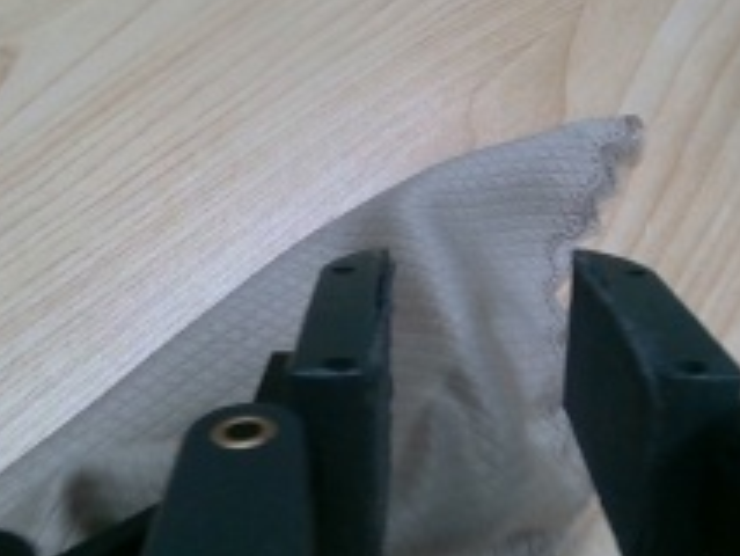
point-to-point distance the cloth near <460, 227>–the spot at pixel <380, 137> ... 3.8 cm
point-to-point distance the spot at pixel <123, 258>–the spot at pixel <71, 172> ... 2.8 cm
point-to-point distance the spot at pixel <26, 453>–the spot at pixel <67, 189> ... 6.2 cm
point-to-point distance the spot at pixel <276, 450>–the spot at pixel <675, 387> ... 3.9 cm
the spot at pixel <26, 453> vs the cloth near <460, 227> farther ... the cloth near <460, 227>
depth to the spot at pixel <276, 450> ... 6.8 cm
the spot at pixel <675, 387> or the spot at pixel <123, 258> farther away ... the spot at pixel <123, 258>
